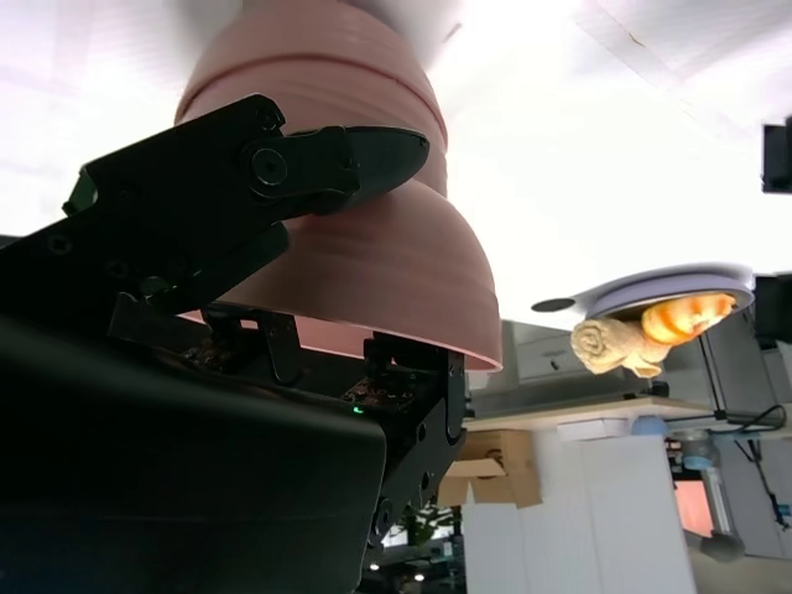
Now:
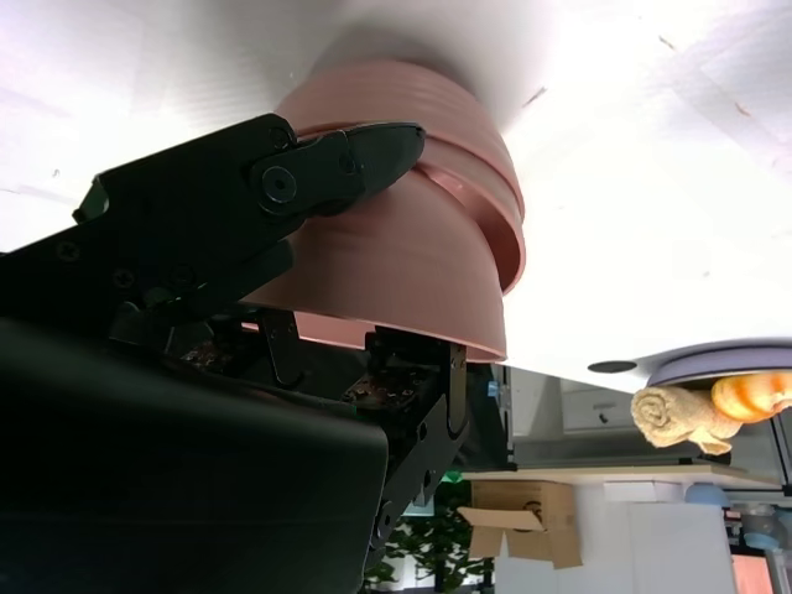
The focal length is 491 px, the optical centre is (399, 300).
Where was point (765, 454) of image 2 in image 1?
[699, 385]
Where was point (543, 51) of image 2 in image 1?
out of view
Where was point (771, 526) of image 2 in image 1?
[706, 449]
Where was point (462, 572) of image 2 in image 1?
[432, 525]
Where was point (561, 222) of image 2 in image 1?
[490, 159]
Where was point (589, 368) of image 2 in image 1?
[533, 308]
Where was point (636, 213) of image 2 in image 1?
[557, 147]
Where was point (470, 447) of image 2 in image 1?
hidden
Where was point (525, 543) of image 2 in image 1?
[489, 489]
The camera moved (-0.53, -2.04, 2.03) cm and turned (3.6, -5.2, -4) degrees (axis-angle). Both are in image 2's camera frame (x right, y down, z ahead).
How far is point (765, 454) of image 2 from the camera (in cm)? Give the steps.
In image 1: (699, 385)
Lens distortion: small
Corrected for the turn = (699, 385) rotated by (-3.6, 5.2, 4) degrees = (761, 448)
Shift in y = 448 - 454 = -6 px, too small to triangulate
Estimated depth ≈ 178.0 cm
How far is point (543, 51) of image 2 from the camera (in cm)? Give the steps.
In image 1: out of view, so can't triangulate
Estimated depth ≈ 20.2 cm
